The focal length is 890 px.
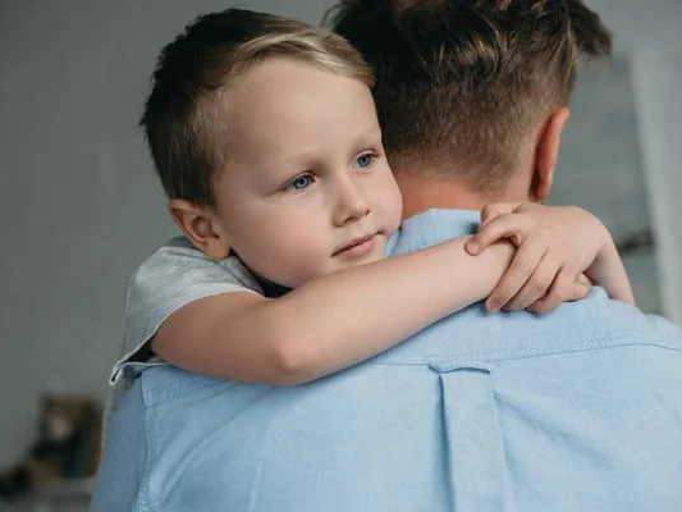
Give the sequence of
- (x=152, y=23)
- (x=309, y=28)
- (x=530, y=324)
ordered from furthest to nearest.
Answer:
(x=152, y=23)
(x=309, y=28)
(x=530, y=324)

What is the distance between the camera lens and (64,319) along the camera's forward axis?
360cm

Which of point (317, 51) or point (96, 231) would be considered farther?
point (96, 231)

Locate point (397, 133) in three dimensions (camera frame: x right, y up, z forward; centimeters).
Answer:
(7, 15, 106)

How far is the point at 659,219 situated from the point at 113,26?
2279 millimetres

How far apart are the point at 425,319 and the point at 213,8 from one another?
2.86 metres

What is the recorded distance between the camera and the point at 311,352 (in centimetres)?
70

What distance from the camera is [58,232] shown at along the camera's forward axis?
12.0ft

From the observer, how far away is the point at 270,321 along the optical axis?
720mm

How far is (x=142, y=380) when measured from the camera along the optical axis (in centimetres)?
83

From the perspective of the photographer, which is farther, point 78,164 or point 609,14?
point 78,164

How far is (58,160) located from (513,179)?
9.77 feet

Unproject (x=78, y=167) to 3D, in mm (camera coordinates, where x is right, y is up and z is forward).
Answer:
(-1073, 364, 3631)

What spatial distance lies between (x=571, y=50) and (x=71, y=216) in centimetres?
290

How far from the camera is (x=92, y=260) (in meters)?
3.58

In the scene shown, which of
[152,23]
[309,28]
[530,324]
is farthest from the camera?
[152,23]

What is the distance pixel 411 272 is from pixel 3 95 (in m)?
3.49

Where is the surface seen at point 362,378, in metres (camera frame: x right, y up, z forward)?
(0.02, -0.10, 0.75)

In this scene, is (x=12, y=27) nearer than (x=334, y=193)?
No

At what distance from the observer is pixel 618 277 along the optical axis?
948 mm

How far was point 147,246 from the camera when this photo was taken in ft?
11.4

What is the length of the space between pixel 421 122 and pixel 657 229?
183 cm

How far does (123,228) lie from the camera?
11.6 ft
